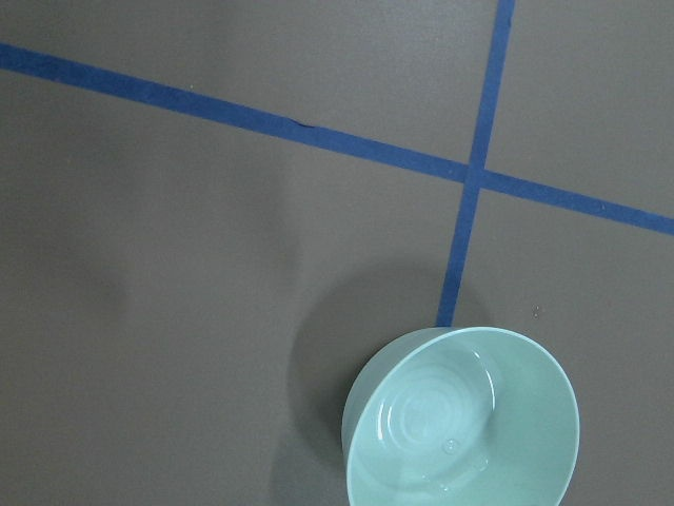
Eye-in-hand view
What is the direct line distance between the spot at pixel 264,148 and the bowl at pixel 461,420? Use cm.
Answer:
about 17.7 centimeters
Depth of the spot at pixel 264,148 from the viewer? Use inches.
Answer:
about 9.0 inches
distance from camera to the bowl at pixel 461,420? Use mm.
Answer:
about 267 millimeters
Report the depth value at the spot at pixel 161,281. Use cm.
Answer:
about 22.3 centimeters
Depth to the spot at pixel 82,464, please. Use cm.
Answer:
about 22.2 centimeters
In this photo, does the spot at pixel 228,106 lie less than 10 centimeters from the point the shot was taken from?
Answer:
no
